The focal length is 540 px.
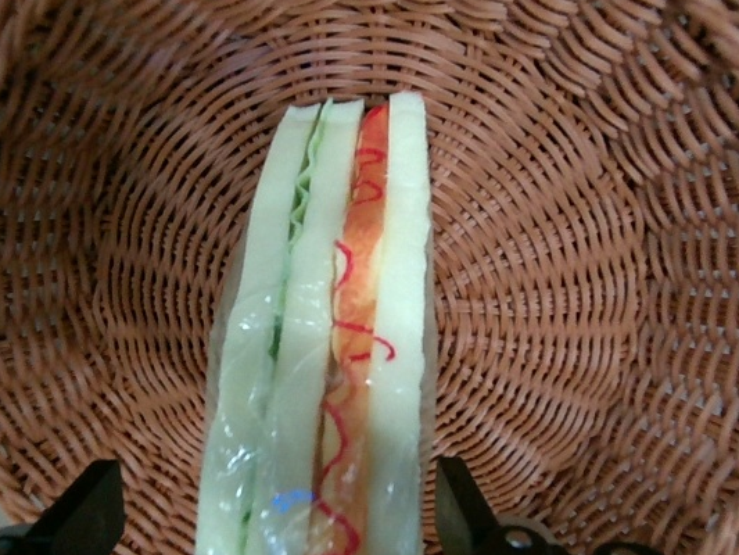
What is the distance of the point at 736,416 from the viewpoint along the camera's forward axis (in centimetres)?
17.8

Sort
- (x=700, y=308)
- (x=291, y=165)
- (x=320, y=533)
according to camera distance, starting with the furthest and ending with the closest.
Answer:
(x=700, y=308) > (x=291, y=165) > (x=320, y=533)

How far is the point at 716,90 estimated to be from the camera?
0.15 metres

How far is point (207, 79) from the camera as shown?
19.1 centimetres

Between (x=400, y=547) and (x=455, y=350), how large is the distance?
0.10m

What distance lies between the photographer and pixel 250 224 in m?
0.15

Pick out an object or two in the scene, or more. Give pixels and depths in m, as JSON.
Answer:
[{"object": "basket", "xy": [594, 294], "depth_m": 0.202}, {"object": "sandwich", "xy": [333, 366], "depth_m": 0.130}]

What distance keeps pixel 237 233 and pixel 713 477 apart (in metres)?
0.19

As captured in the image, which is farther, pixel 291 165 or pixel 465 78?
pixel 465 78

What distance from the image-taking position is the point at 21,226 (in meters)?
0.19

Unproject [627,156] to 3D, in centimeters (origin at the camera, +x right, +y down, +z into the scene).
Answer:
(8.8, -4.1, 18.8)

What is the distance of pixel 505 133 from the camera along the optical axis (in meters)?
0.19

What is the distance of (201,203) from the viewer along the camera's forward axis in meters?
0.21

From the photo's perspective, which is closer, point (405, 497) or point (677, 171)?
point (405, 497)

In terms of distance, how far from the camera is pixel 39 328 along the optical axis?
20.1cm

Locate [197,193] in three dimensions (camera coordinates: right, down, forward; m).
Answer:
(-0.066, -0.032, 0.204)

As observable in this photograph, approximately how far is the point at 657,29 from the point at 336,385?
13.2 centimetres

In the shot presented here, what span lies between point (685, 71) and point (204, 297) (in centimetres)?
17.8
